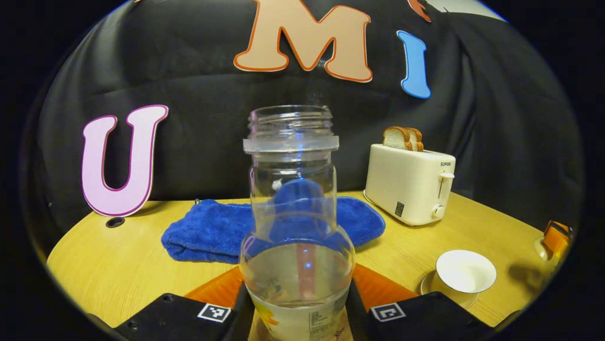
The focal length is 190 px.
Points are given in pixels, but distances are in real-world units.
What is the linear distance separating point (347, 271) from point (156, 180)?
0.48m

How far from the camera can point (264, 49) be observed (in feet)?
1.17

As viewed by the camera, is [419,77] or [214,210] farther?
[419,77]

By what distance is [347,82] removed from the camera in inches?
17.72

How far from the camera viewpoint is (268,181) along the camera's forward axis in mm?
76

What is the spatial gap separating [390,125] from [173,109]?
0.58m

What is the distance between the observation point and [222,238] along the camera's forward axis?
22.6cm

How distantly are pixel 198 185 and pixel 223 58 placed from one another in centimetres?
35.3

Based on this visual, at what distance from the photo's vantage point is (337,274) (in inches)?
3.07

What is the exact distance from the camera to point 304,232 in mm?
77

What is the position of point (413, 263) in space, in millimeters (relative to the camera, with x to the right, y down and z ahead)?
(156, 145, 202)

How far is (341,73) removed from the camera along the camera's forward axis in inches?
17.07

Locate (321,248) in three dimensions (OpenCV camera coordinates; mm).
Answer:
(9, 39, 78)

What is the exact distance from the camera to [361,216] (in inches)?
11.24

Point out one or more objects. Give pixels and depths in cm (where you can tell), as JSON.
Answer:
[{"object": "teacup", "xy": [466, 270]}, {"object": "blue towel", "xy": [218, 235], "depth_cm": 23.1}, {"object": "clear water bottle", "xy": [296, 240]}]

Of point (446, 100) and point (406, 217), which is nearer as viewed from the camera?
point (406, 217)

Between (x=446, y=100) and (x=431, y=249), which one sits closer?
(x=431, y=249)

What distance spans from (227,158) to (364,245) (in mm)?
353
